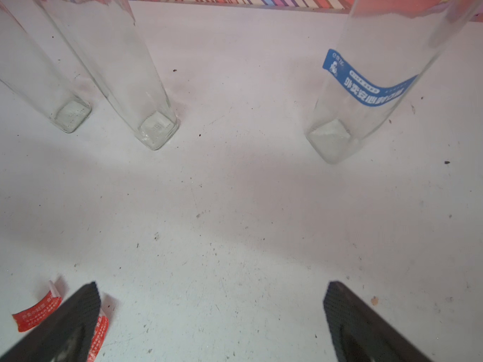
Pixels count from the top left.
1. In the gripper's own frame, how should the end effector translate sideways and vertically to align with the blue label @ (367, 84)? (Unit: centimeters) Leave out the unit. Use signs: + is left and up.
[-11.6, 5.5]
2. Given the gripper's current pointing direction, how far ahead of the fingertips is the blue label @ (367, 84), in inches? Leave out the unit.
4.9
